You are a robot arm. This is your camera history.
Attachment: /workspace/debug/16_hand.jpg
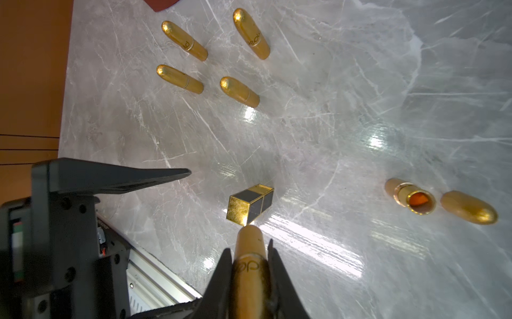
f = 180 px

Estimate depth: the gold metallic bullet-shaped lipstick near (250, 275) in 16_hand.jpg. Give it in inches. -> Roughly 2.9 inches.
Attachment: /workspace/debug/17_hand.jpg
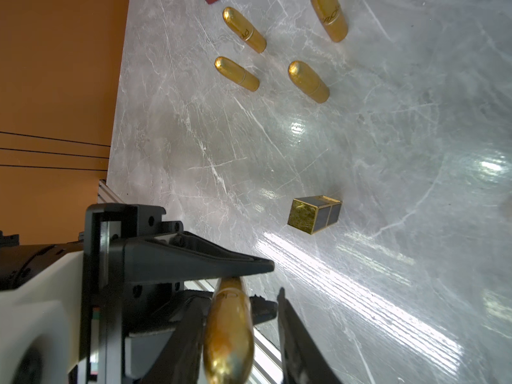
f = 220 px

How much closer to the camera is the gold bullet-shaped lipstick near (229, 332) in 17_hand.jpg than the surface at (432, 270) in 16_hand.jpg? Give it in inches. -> 3.6 inches.
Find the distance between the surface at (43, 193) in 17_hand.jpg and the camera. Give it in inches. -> Roughly 21.2 inches.
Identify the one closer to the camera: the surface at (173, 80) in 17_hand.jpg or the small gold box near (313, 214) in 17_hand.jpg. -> The small gold box near (313, 214) in 17_hand.jpg.
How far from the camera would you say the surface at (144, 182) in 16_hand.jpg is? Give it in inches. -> Roughly 6.0 inches.
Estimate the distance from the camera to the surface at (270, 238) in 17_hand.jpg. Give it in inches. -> Roughly 11.4 inches.
